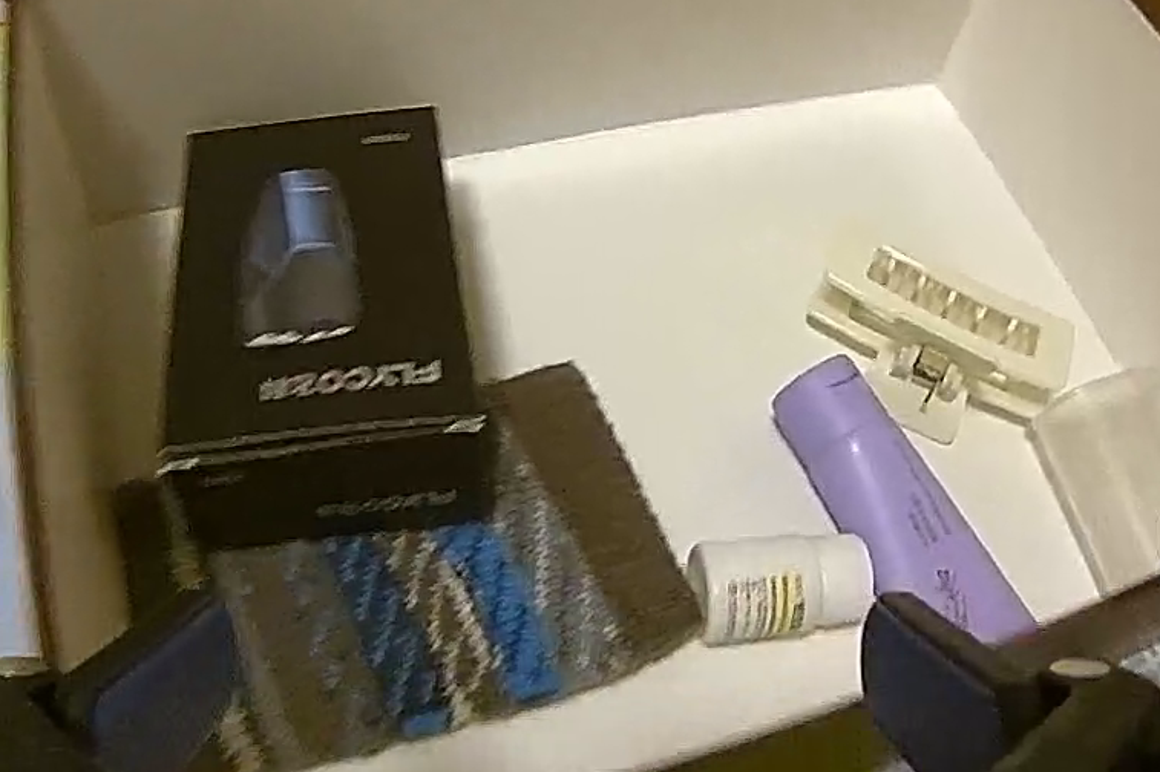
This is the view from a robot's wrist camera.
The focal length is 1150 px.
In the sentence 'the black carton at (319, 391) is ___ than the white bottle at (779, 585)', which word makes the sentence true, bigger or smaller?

bigger

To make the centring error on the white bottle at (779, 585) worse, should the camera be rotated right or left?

left

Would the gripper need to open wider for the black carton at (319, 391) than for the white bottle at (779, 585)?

yes

